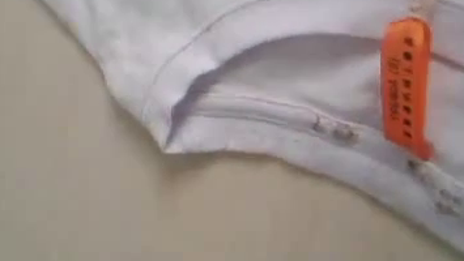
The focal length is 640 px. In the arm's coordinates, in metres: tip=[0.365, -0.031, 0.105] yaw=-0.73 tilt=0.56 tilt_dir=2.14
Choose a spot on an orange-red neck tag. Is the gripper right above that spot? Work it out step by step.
Orange-red neck tag: at (407, 86)
Spot straight below the gripper: (407, 107)
Offset right in the picture ~ 0.000 m
Offset up in the picture ~ 0.008 m
Picture right, in the arm's axes = (cos(yaw), sin(yaw)) = (cos(-0.73), sin(-0.73)) = (0.745, -0.667)
Picture up, in the arm's axes = (-sin(yaw), cos(yaw)) = (0.667, 0.745)
Move = offset right * picture right + offset up * picture up = 0.000 * (0.745, -0.667) + 0.008 * (0.667, 0.745) = (0.005, 0.006) m
Target = tip + move = (0.365, -0.031) + (0.005, 0.006) = (0.370, -0.025) m
Distance to move = sqrt(0.005**2 + 0.006**2) = 0.008 m
Lined up (within 0.02 m)? 0.008 < 0.02, so yes
